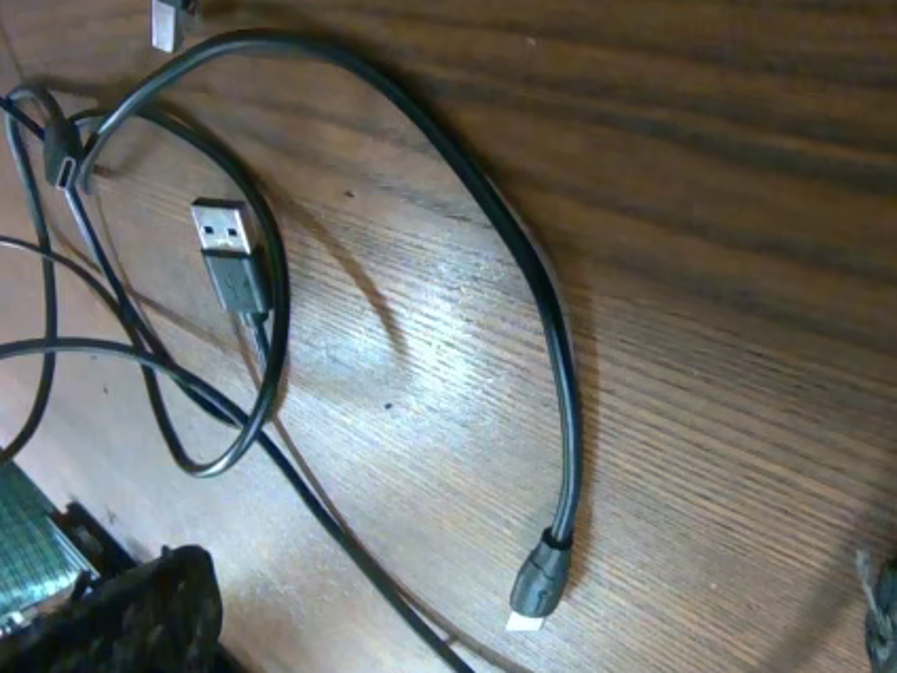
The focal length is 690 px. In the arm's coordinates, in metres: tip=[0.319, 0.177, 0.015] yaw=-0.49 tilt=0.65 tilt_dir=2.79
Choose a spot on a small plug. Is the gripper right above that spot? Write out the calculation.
Small plug: at (542, 578)
Going straight down, the gripper lands at: (657, 476)
Gap right in the image ≈ -0.021 m
Gap up in the image ≈ -0.035 m
Image right, in the arm's axes = (cos(yaw), sin(yaw)) = (cos(-0.49), sin(-0.49)) = (0.882, -0.471)
Image up, in the arm's axes = (-sin(yaw), cos(yaw)) = (0.471, 0.882)
Move = gap right * image right + gap up * image up = -0.021 * (0.882, -0.471) + (-0.035) * (0.471, 0.882) = (-0.035, -0.021) m
New position = tip + move = (0.319, 0.177) + (-0.035, -0.021) = (0.284, 0.156) m
Length of the move = sqrt((-0.035)^2 + (-0.021)^2) = 0.041 m
Lined up (within 0.02 m)? 0.041 >= 0.02, so no
